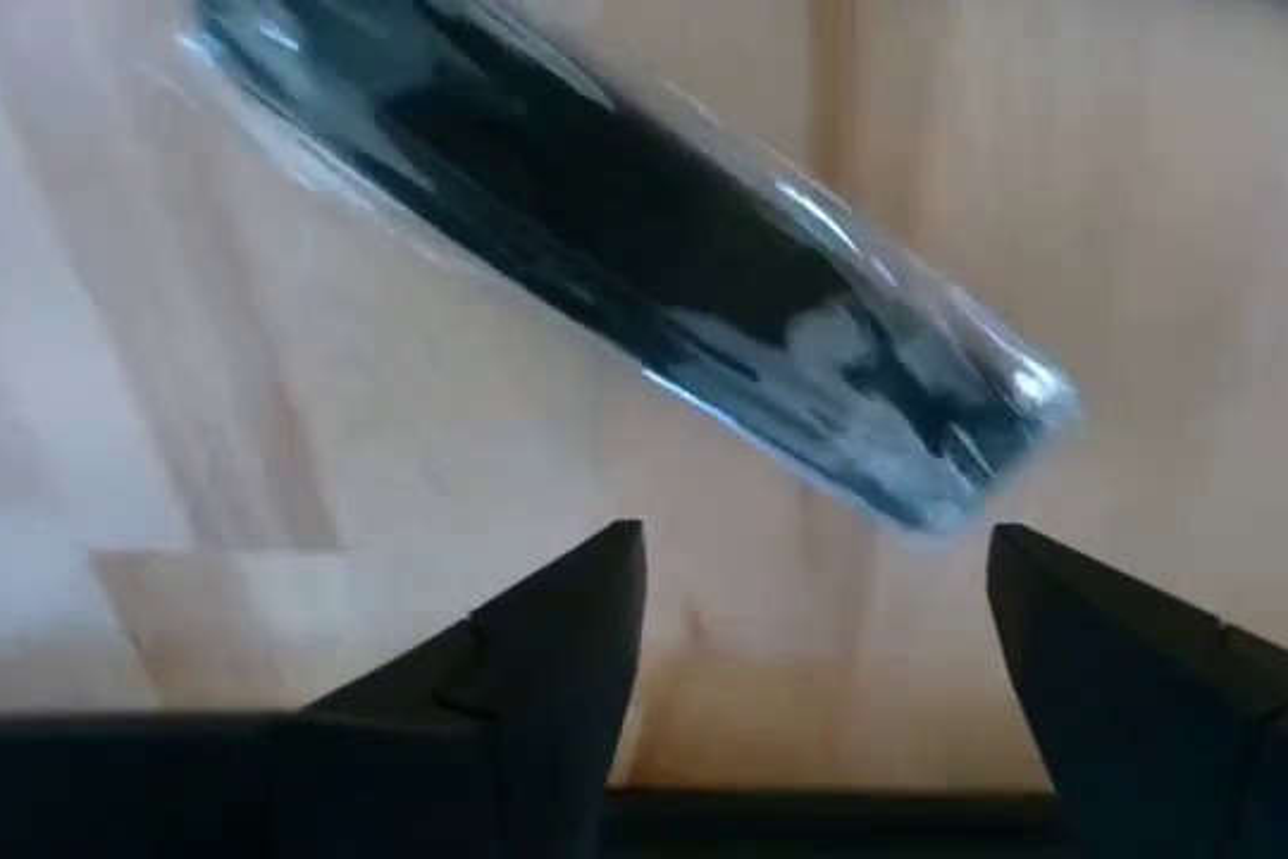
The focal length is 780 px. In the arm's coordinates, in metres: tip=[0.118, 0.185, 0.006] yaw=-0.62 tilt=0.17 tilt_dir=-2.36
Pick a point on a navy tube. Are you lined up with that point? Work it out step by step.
Navy tube: at (638, 285)
Where the gripper would land: (821, 474)
Offset right in the image ≈ -0.027 m
Offset up in the image ≈ 0.033 m
Image right, in the arm's axes = (cos(yaw), sin(yaw)) = (cos(-0.62), sin(-0.62)) = (0.814, -0.581)
Image up, in the arm's axes = (-sin(yaw), cos(yaw)) = (0.581, 0.814)
Move = offset right · image right + offset up · image up = -0.027 · (0.814, -0.581) + 0.033 · (0.581, 0.814) = (-0.003, 0.043) m
New position = tip + move = (0.118, 0.185) + (-0.003, 0.043) = (0.115, 0.228) m
Length of the move = √((-0.003)² + 0.043²) = 0.043 m
Lined up (within 0.02 m)? 0.043 ≥ 0.02, so no
